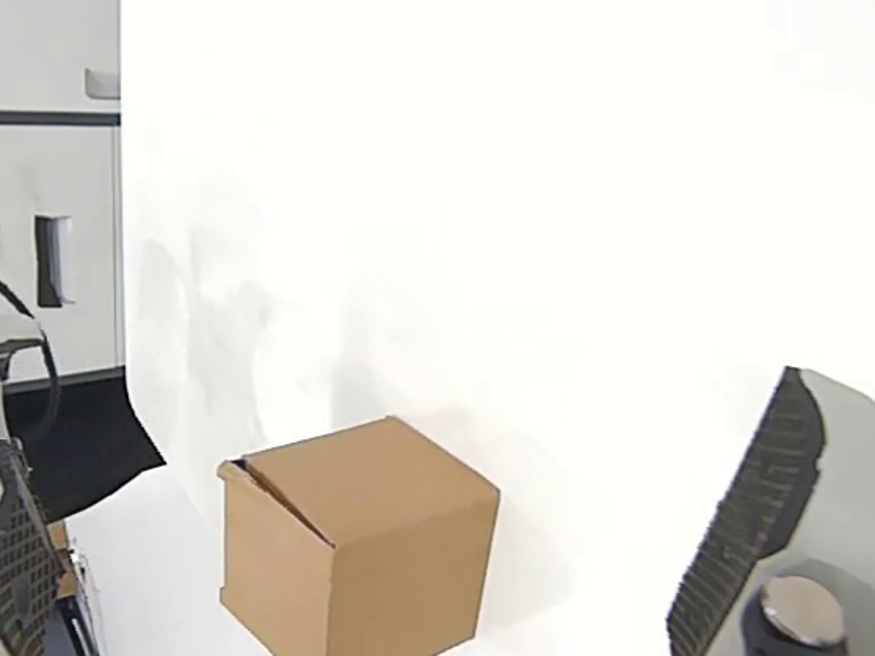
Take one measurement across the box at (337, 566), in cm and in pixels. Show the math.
Real span ≈ 12.8 cm
Edges: (222, 598), (494, 524)
Apparent span = √((494 − 222)² + (598 − 524)²) = 282 px
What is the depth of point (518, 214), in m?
0.274
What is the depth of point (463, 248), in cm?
30.2
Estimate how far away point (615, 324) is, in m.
0.246
